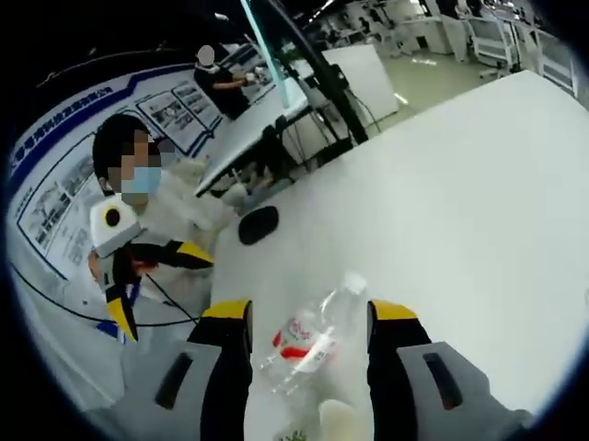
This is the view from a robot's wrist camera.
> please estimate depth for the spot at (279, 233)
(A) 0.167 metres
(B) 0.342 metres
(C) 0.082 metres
(B)
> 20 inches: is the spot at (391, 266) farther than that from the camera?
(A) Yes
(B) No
(B)
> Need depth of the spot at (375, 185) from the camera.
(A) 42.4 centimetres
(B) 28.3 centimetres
(B)
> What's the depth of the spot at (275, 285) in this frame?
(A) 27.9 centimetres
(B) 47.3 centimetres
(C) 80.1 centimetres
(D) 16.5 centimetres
(A)
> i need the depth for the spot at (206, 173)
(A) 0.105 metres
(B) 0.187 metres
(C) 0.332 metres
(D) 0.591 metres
(C)
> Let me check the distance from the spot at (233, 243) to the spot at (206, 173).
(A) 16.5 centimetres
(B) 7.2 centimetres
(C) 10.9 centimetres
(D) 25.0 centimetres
(A)
